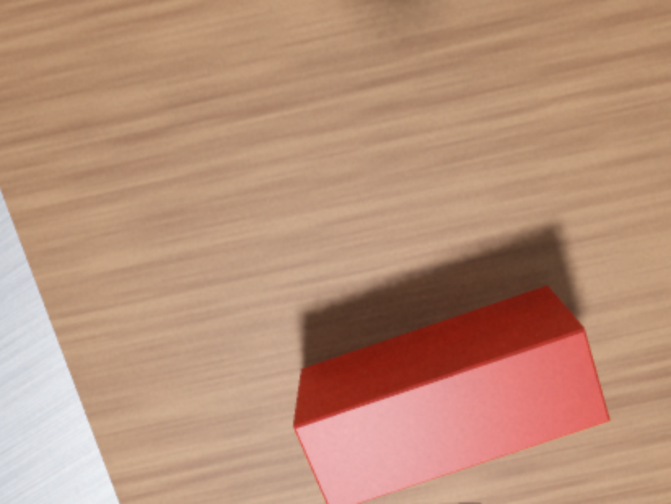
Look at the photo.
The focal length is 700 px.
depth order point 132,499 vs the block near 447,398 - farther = point 132,499
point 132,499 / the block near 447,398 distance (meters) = 0.138
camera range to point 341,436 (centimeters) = 22.0
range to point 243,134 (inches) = 9.4
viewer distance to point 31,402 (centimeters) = 26.6
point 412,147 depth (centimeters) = 23.8
